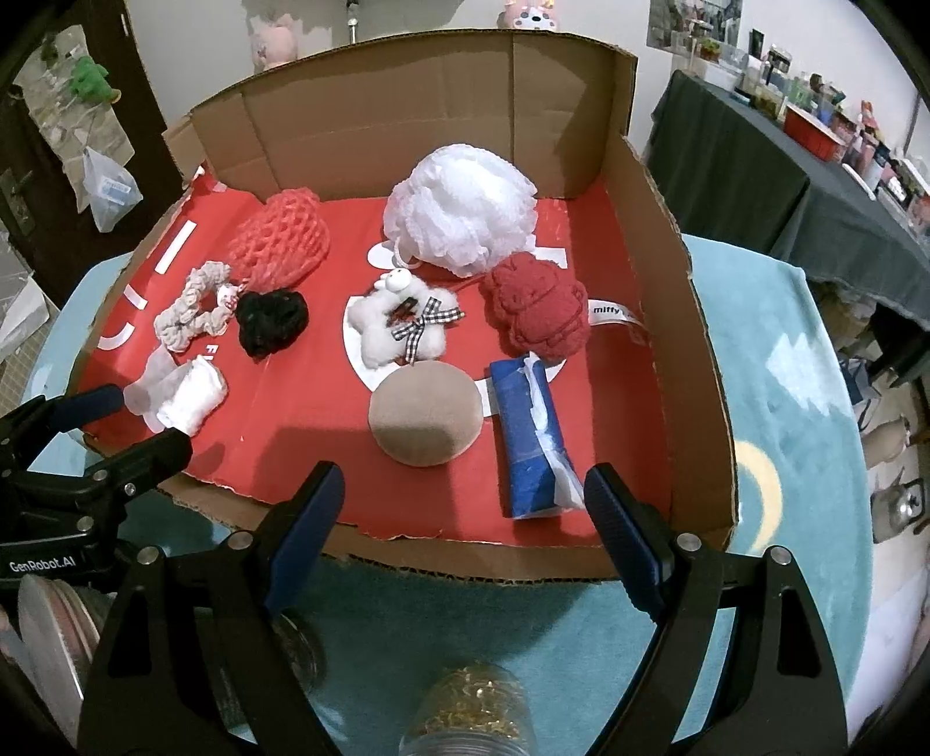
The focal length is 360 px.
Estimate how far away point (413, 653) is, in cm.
11.9
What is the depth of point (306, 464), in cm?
16.1
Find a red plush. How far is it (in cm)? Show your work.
Location: (540, 303)
Edges: (507, 326), (577, 281)
Size in pixels = √((577 - 507)² + (326 - 281)²) = 83 px
Real size ≈ 4.2 cm
Distance = focal length × real size / size in pixels = 360 × 4.2 / 83 = 18.2 cm
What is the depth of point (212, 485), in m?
0.14
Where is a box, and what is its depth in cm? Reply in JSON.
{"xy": [343, 121], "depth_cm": 21.4}
